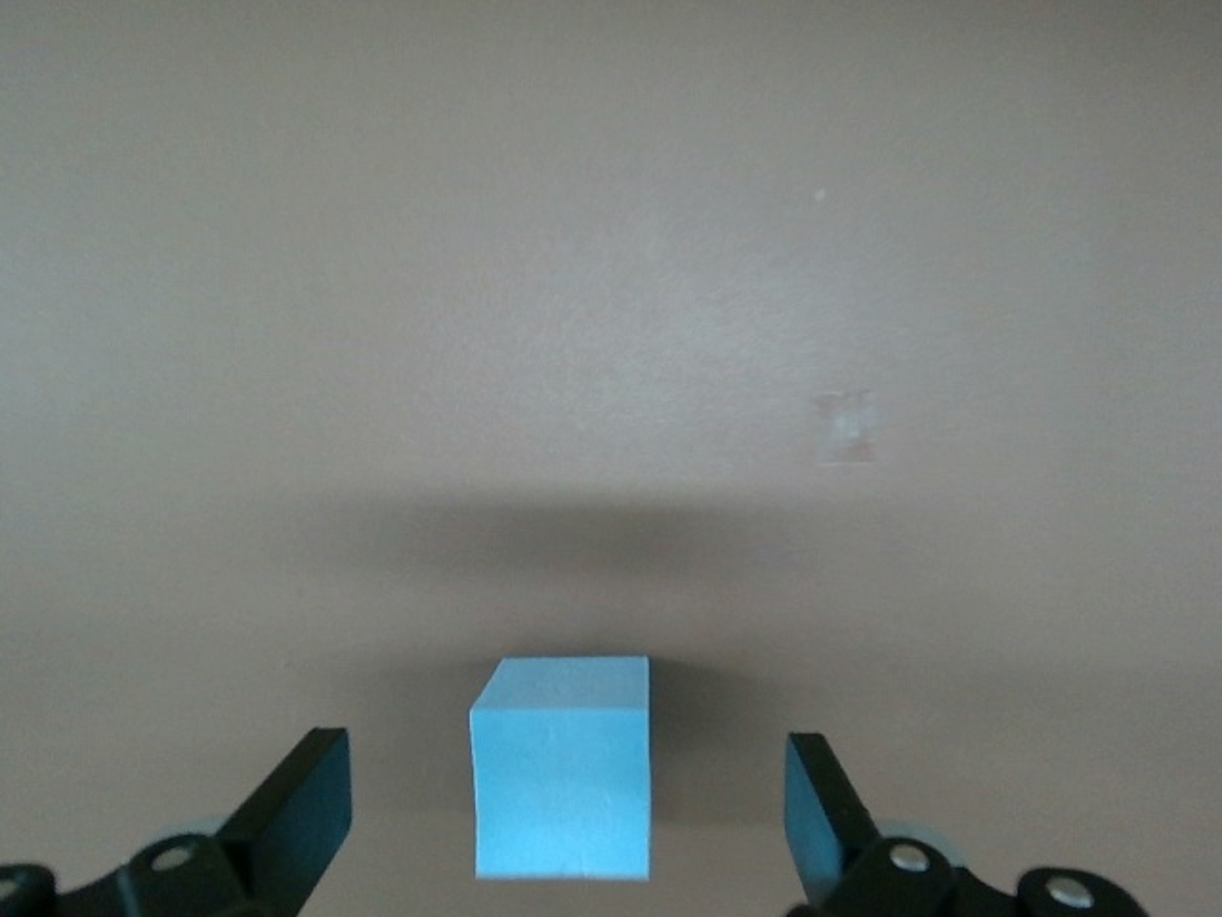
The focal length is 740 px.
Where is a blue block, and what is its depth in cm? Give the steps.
Pixel: (558, 725)
Opposite edges: (560, 658), (560, 877)
Size in pixels = 877 - 658 = 219 px
Actual size ~ 8.0 cm
Depth = focal length * actual size / size in pixels = 740 * 8.0 / 219 = 27.0 cm
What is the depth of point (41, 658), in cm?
32.2
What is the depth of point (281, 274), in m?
0.30
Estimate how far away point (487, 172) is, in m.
0.29
